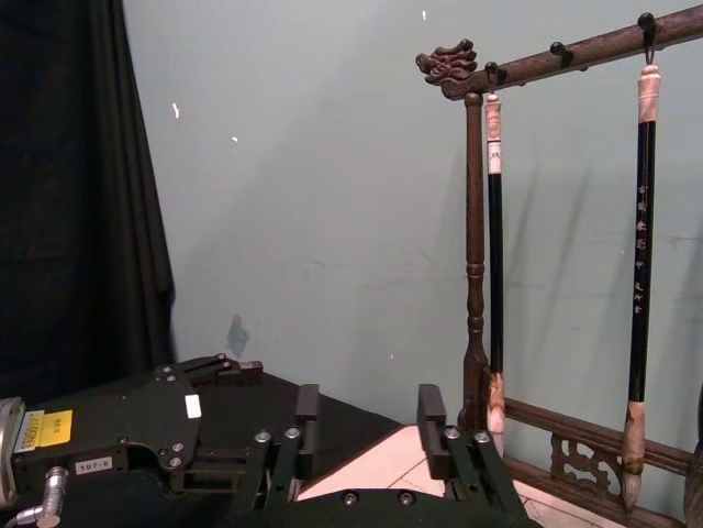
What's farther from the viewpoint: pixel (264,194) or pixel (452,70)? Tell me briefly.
Pixel (264,194) is the more distant one.
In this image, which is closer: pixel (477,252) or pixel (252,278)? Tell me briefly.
Pixel (477,252) is closer.
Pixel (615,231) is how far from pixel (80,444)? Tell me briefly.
The distance is about 40.3 cm.
